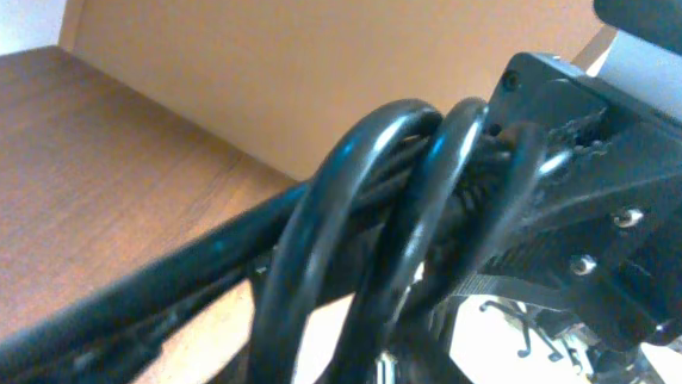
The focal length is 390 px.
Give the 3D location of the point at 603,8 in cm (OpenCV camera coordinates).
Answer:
(8.3, -5.8, 11.8)

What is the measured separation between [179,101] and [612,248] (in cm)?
82.7

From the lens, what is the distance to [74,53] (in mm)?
774

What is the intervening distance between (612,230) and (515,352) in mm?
2515

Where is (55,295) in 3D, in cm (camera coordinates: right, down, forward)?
(-30.3, 10.9, 41.8)

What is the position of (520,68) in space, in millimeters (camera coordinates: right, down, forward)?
(67, -46, 142)

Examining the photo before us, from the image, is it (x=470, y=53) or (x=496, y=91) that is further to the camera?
(x=470, y=53)

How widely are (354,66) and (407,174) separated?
2.289 feet

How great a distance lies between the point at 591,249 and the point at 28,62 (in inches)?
34.31

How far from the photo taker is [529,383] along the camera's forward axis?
6.835ft

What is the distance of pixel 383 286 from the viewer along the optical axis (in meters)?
0.069

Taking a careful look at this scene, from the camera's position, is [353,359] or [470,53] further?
[470,53]

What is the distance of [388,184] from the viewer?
0.233 ft

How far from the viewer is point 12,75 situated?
634 millimetres

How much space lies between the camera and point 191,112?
811 millimetres

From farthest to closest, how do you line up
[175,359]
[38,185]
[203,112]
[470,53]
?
[203,112]
[470,53]
[38,185]
[175,359]

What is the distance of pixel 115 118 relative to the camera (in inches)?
27.09

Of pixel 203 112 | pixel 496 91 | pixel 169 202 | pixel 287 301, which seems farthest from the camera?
pixel 203 112

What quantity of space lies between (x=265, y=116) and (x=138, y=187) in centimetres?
29.3

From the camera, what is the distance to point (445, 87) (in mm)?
728

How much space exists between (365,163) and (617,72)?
0.396 ft

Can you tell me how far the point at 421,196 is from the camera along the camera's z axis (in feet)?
0.226
